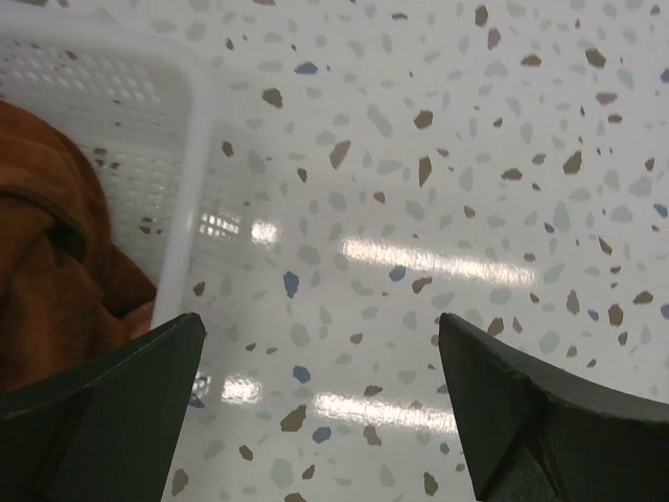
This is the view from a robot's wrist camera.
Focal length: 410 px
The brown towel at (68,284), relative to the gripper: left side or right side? left
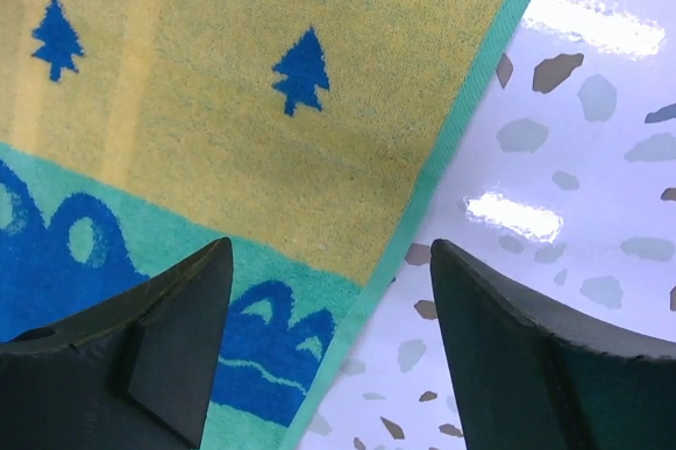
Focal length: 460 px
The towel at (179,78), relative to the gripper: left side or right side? left
